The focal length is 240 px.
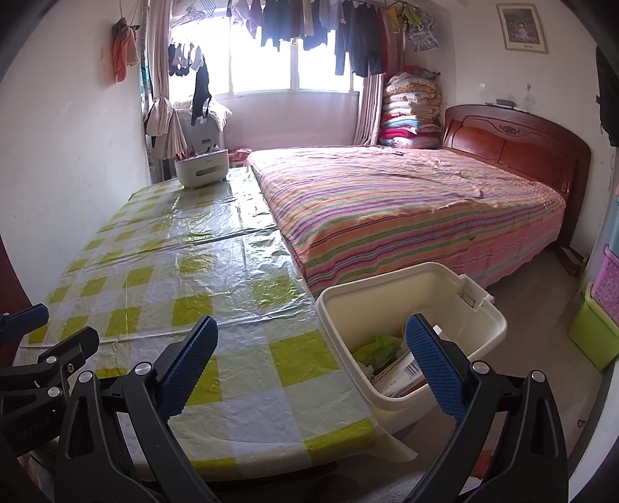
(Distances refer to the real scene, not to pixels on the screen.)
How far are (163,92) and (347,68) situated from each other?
229.4 centimetres

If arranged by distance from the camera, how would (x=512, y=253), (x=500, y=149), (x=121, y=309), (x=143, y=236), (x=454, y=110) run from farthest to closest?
1. (x=454, y=110)
2. (x=500, y=149)
3. (x=512, y=253)
4. (x=143, y=236)
5. (x=121, y=309)

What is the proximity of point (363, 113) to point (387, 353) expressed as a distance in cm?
306.0

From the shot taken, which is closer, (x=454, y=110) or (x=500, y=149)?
(x=500, y=149)

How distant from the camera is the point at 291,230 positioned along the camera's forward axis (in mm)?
524

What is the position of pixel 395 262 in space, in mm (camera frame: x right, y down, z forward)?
(194, 19, 523)

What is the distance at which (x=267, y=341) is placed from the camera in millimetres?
233

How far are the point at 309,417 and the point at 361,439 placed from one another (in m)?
0.047

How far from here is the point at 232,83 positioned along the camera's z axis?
82.86 inches

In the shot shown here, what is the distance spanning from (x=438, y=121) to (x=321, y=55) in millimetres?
1645

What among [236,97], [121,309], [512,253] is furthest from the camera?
[236,97]

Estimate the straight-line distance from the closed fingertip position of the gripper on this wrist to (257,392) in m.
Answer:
0.111

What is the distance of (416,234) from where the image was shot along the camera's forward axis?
1.708 feet

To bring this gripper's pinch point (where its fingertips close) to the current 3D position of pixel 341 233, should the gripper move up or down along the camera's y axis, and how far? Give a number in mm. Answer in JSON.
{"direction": "up", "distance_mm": 76}

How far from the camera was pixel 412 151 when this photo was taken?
1.700 m

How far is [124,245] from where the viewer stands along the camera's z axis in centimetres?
42.8

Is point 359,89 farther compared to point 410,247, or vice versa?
point 359,89

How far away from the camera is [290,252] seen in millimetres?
393

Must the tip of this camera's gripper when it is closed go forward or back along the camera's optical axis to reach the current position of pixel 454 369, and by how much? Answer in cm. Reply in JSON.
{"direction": "back", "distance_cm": 6.5}

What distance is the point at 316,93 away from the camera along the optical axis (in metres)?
2.473

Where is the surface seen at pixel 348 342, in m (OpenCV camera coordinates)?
(0.054, 0.129, 0.329)

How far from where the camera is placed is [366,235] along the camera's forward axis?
472 mm

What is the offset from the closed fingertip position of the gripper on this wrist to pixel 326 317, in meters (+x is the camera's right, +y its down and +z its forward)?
(0.015, 0.031, 0.117)

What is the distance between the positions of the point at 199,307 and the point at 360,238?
32.4cm

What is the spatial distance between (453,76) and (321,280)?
288.2 cm

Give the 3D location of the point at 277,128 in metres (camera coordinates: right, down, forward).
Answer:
(-0.410, -1.515, 2.571)

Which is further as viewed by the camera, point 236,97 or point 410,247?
point 236,97
